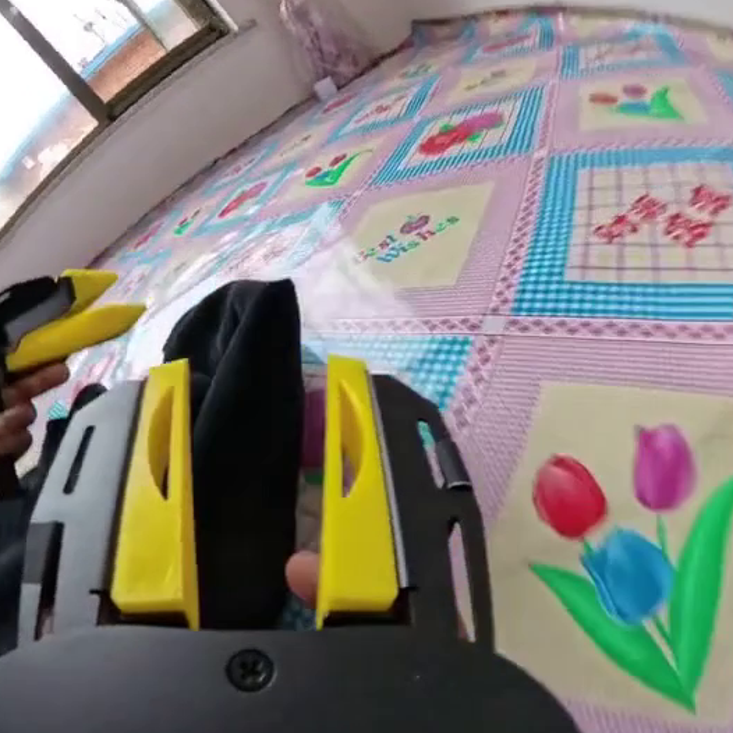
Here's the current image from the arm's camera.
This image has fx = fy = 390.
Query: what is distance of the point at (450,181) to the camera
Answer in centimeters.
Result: 51.6
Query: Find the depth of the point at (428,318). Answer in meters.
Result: 0.376
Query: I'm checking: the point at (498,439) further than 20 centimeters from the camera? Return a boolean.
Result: true
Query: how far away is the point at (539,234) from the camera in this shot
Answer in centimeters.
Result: 37.8
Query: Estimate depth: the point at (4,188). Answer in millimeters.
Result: 1262
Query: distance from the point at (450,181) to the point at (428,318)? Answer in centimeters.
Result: 25.7
